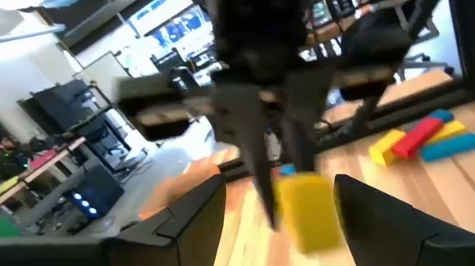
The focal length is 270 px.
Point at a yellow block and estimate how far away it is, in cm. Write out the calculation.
Pixel: (381, 154)
Edges: (373, 160), (404, 136)
Apparent size = √((404 − 373)² + (160 − 136)²) = 39 px
Real size ≈ 6.6 cm
Distance from the camera = focal length × real size ÷ apparent size = 270 × 6.6 ÷ 39 = 45.7 cm
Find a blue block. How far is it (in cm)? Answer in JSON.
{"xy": [465, 142], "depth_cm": 39.3}
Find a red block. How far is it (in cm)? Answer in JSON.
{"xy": [405, 149], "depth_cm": 42.9}
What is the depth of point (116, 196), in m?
3.60
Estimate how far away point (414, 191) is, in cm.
38.0
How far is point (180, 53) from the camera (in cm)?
423.7
